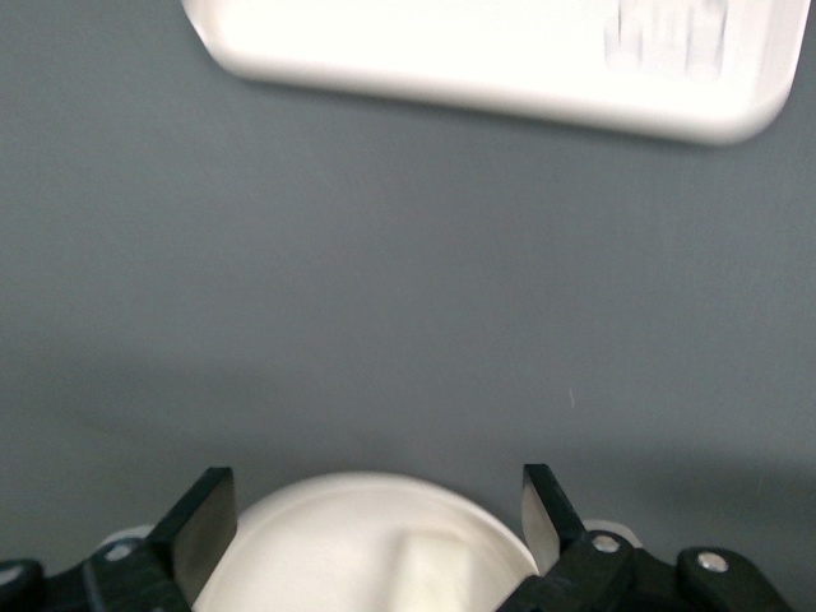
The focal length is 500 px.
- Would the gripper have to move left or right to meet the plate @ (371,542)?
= left
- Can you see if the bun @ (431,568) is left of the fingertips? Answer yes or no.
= no
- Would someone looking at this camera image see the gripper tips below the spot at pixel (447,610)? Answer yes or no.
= no
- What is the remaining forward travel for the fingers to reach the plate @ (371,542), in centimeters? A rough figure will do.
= 10
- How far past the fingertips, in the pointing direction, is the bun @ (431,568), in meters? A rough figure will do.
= 0.09
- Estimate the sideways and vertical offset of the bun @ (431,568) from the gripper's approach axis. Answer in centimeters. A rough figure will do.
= right 2 / down 8
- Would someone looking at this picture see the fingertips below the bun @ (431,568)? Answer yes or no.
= no
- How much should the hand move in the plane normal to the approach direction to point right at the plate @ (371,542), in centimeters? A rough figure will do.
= left 1 / down 7
